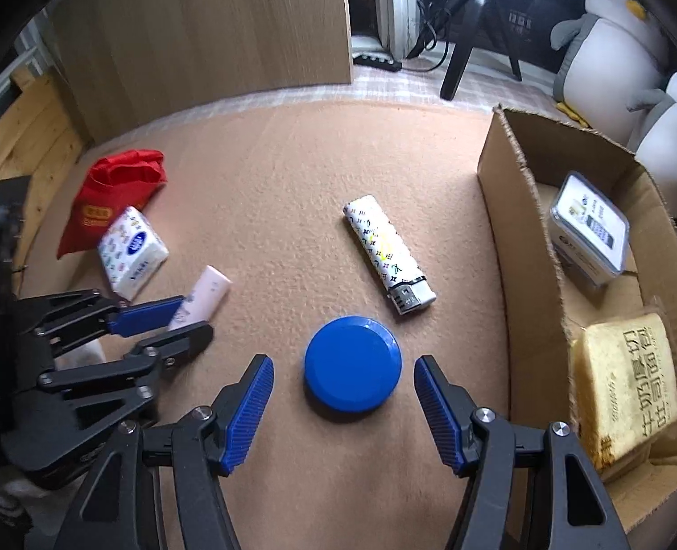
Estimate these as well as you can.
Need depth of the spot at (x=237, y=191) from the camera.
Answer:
about 214 millimeters
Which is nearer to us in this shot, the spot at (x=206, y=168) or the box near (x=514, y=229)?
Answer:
the box near (x=514, y=229)
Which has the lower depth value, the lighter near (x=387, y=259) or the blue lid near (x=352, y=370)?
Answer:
the blue lid
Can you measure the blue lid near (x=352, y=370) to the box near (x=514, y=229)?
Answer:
about 116 millimeters
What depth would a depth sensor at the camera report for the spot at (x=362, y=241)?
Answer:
about 169 millimeters
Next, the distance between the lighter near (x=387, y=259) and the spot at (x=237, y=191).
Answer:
about 140 millimeters
